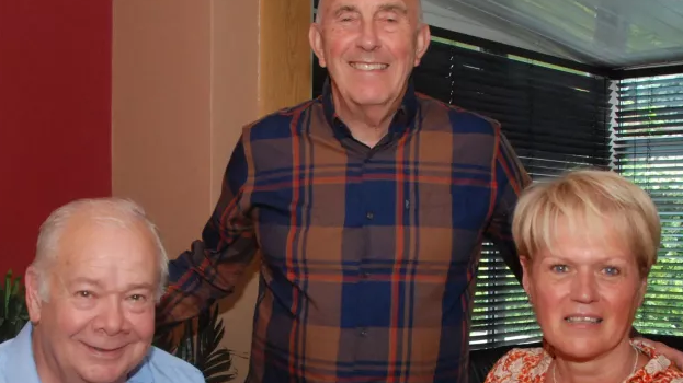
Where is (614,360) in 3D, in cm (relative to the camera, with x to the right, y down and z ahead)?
(52, 32, 171)

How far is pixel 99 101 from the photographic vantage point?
350 centimetres

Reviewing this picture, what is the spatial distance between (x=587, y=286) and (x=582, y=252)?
0.21ft

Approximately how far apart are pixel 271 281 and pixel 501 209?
0.59 m

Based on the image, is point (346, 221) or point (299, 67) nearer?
point (346, 221)

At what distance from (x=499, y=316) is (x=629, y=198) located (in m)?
4.53

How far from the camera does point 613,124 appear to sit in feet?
23.5

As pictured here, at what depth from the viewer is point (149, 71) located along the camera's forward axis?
11.2 ft

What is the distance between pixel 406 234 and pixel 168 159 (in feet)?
4.90

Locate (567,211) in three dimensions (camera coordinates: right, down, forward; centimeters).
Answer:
(42, 4, 169)

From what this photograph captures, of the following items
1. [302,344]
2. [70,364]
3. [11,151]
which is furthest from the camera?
[11,151]

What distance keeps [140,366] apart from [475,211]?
848mm

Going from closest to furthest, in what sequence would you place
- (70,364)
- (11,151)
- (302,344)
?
(70,364), (302,344), (11,151)

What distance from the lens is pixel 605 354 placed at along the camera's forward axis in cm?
171

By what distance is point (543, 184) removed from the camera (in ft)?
5.92

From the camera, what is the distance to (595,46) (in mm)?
6412

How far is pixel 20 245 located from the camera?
319 cm

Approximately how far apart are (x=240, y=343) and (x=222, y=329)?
7.1 inches

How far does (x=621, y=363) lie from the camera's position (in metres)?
1.71

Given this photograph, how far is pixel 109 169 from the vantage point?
3.55m

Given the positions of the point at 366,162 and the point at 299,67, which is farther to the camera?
the point at 299,67

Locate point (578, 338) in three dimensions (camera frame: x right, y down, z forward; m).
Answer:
(0.44, 0.27, 1.66)

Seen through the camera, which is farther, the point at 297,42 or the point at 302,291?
the point at 297,42
